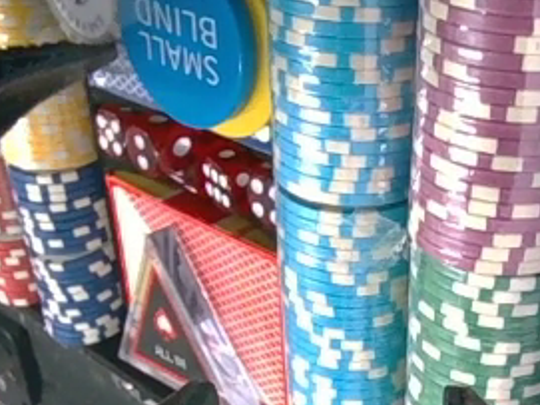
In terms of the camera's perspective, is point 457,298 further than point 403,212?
No

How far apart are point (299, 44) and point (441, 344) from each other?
2.88 inches

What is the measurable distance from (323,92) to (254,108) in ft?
0.137

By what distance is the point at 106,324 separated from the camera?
1.145 ft

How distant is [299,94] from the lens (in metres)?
0.198

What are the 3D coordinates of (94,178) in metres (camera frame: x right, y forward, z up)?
(-0.062, 0.323, 0.008)

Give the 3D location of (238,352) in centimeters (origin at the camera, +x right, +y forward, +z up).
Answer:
(-1.0, 29.5, -5.1)

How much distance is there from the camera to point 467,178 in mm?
170

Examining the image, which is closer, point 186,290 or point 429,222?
point 429,222

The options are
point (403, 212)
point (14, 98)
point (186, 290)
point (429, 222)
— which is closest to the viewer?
point (429, 222)

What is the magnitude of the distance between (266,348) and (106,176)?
87 mm

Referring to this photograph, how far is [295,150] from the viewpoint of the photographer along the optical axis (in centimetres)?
20.5

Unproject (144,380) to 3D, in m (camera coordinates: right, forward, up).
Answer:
(-0.047, 0.330, -0.068)

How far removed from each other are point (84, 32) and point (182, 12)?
59mm

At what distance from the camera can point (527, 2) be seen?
152 millimetres

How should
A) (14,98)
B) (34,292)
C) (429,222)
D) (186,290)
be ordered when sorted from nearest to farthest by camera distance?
(429,222)
(14,98)
(186,290)
(34,292)

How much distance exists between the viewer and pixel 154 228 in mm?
306

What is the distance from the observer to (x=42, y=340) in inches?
19.39

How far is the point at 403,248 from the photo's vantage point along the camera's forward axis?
0.686 ft

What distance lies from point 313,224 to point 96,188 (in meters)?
0.135

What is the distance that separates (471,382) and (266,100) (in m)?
0.090

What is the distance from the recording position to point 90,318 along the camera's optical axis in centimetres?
34.6
